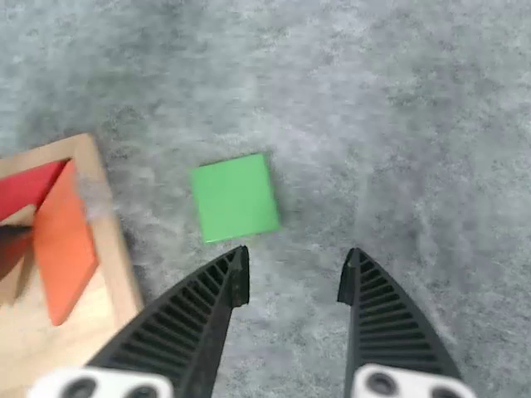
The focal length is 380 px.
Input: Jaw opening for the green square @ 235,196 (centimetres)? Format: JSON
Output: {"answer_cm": 3.8}
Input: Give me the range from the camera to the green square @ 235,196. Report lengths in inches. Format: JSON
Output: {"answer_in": 7.0}
